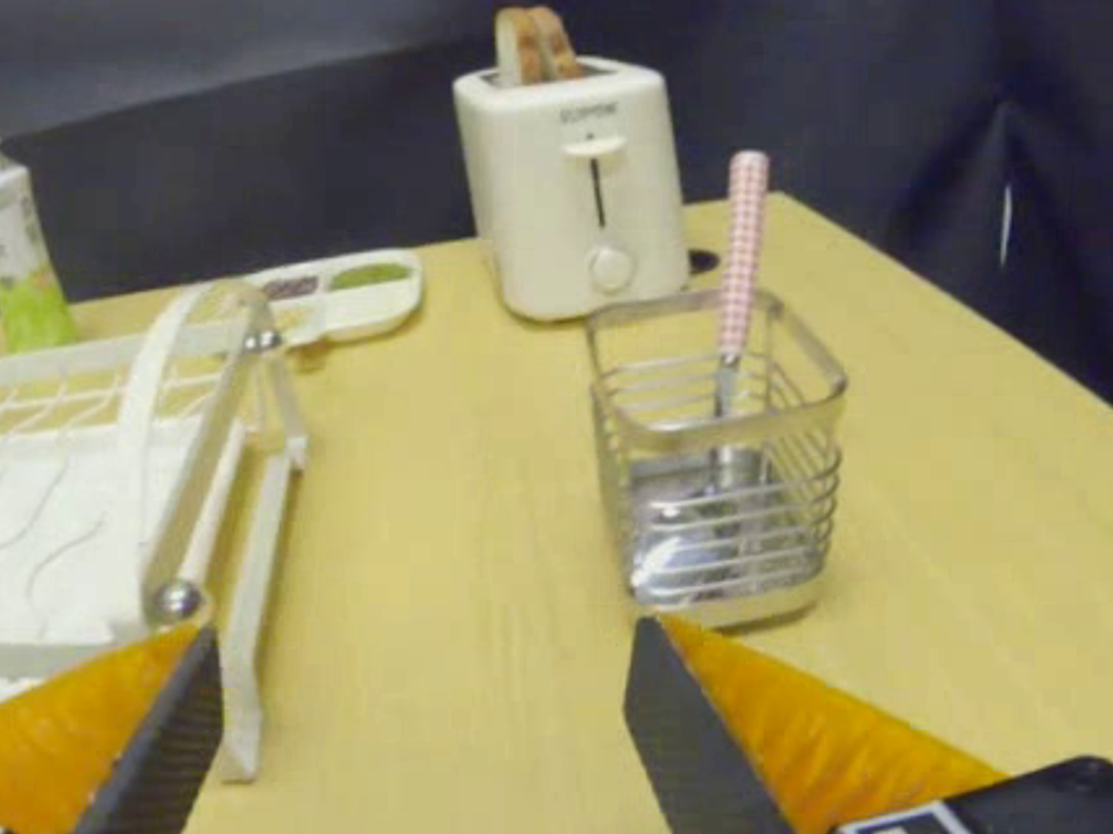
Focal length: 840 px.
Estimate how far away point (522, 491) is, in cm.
35.8
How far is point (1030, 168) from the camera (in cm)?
75.3
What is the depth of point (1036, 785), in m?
0.063
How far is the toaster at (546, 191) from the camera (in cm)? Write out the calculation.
Actual size ≈ 12.6 cm
Endpoints: (473, 202), (675, 173)
Size in pixels = √((675 − 473)² + (202 − 173)²) = 204 px
Distance from the camera = focal length × actual size / size in pixels = 840 × 12.6 / 204 = 51.9 cm
